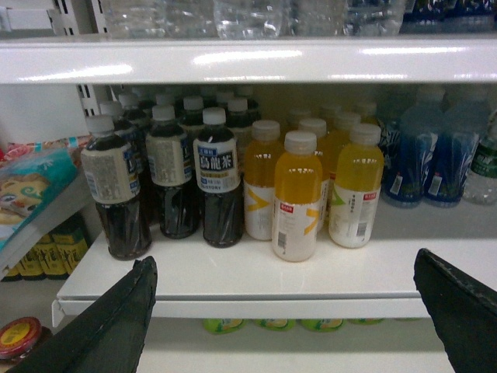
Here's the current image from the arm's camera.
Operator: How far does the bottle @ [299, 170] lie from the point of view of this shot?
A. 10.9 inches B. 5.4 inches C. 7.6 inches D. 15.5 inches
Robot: D
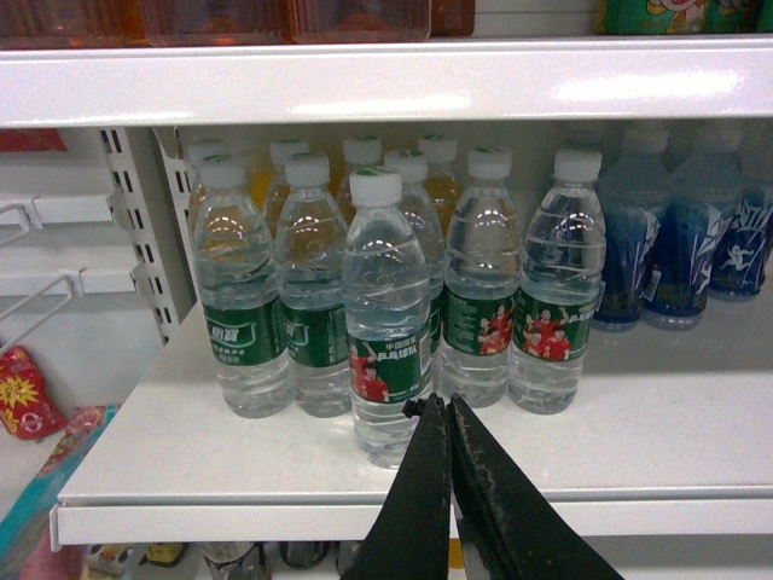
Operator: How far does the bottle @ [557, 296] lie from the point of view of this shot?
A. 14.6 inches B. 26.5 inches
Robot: A
